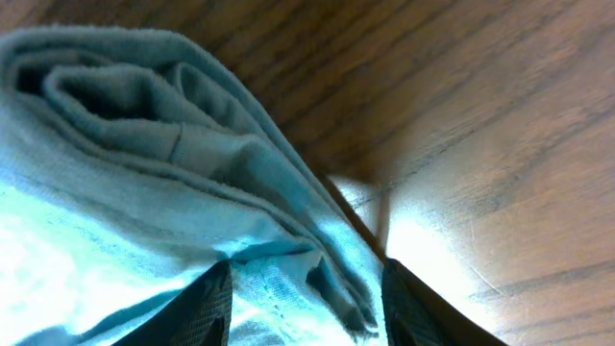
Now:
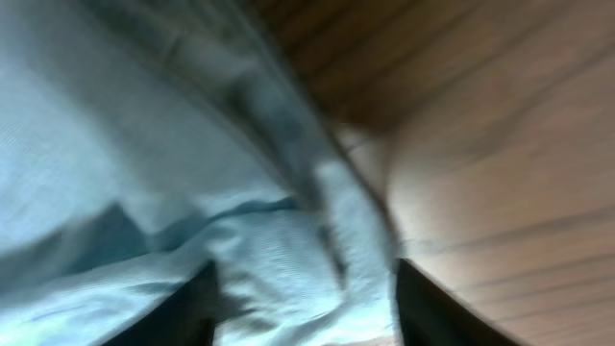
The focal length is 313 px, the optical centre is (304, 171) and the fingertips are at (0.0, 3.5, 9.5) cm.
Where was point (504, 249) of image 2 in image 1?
[517, 299]
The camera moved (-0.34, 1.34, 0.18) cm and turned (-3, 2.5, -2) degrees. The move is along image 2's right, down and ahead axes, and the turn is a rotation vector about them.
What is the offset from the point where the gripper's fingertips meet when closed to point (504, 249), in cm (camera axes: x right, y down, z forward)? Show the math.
In image 1: (517, 299)
Lens distortion: small
With the camera's turn undone = (517, 299) rotated by (3, -2.5, 2) degrees = (490, 284)
Shift in y = 284 − 249 = 35 px
Pixels from centre = 284 − 171 = 113 px
Depth = (focal length × move down − pixels from centre × move ahead) ÷ shift = (313 × 1.34 − 113 × 0.18) ÷ 35 = (419.42 − 20.34) ÷ 35 = 399.08 ÷ 35 = 11.4 cm
Right of the camera = (x − centre x) × depth ÷ focal length = (504 − 304) × 11.4 ÷ 313 = 7.3 cm
Down from the camera = (y − centre y) × depth ÷ focal length = (249 − 171) × 11.4 ÷ 313 = 2.8 cm
Offset = (right, down, depth) − fingertips = (7.3, 2.8, 11.4) − (0.0, 3.5, 9.5) = (7.3, -0.7, 1.9) cm
Between the fingers? no
